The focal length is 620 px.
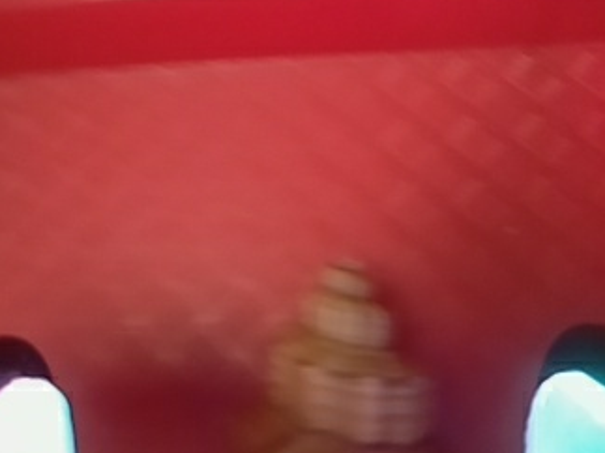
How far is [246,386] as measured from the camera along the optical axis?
109 mm

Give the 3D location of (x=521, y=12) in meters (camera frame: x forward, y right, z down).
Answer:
(0.112, 0.041, -0.040)

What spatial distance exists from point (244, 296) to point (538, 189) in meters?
0.06

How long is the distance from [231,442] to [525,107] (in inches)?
3.16

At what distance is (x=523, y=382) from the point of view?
10.6 cm

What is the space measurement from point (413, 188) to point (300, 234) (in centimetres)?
2.2

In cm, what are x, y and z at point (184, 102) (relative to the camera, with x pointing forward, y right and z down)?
(12.0, -2.3, -2.4)

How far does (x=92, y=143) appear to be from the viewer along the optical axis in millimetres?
120

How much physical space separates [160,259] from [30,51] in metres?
0.05

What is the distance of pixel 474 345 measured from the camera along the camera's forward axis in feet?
0.35

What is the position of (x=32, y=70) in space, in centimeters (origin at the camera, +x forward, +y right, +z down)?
(12.1, -5.5, -3.2)

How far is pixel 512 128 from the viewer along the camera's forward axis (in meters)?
0.12

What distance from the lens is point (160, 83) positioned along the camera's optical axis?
121 mm

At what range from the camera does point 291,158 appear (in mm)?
116

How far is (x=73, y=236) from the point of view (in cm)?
11.6

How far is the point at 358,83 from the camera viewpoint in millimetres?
119

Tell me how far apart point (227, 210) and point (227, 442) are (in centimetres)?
4.0
